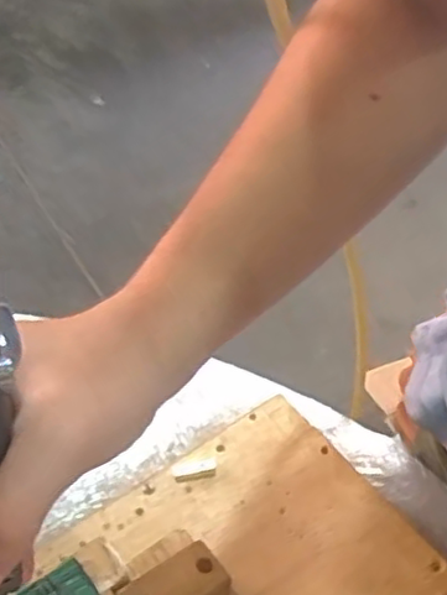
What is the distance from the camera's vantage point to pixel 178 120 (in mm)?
2145

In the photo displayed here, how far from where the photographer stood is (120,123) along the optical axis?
80.51 inches

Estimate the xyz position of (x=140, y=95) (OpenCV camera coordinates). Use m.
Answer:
(-0.220, -0.525, 2.135)

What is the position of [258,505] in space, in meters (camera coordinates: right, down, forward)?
(0.024, 0.142, 0.514)

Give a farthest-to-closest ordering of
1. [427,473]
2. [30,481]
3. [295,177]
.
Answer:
[427,473] → [295,177] → [30,481]

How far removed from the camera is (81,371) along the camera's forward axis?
280 millimetres

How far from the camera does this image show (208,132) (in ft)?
7.023

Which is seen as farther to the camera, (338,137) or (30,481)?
(338,137)

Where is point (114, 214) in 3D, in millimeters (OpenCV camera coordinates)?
(-259, -191, 1874)

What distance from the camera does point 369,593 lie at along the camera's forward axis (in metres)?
0.476

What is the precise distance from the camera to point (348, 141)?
0.350 meters

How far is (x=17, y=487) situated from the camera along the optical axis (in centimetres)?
24.8

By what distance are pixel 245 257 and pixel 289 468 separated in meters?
0.251

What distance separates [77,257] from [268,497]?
1.325 metres

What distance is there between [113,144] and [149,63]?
1.134ft

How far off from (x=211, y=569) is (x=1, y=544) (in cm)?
21.0

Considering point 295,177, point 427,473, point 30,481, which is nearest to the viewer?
point 30,481

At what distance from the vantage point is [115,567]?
17.01 inches

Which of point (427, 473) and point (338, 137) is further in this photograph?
point (427, 473)

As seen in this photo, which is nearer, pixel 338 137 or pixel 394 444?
pixel 338 137

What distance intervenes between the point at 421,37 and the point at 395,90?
28 mm

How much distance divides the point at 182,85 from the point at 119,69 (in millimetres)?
180

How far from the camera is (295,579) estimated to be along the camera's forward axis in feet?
1.577
